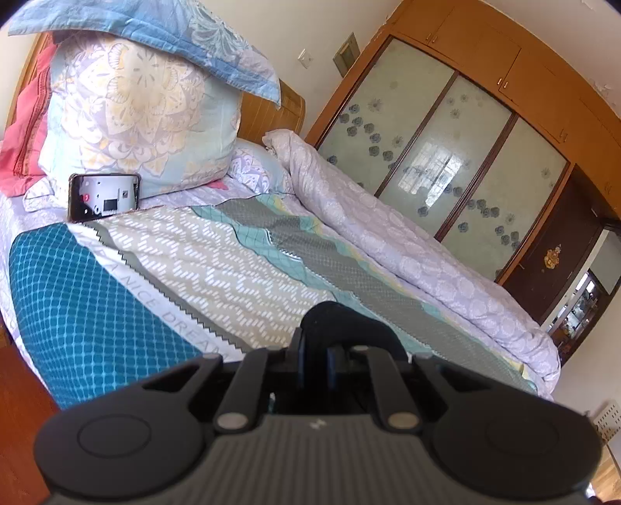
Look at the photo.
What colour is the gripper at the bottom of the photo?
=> Black
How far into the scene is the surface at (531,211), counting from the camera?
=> 1.88 meters.
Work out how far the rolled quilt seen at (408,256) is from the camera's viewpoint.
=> 1.08 meters.
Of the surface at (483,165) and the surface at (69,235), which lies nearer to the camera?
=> The surface at (69,235).
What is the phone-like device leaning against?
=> It is leaning against a pillow on the bed.
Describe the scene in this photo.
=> A black gripper is held over a bed covered with patterned bedding, with pillows piled at one end and a phone-like device propped up there. Behind the bed is a wardrobe with frosted panels decorated with dark floral shapes. A dark door and an opening to another area are visible on the right.
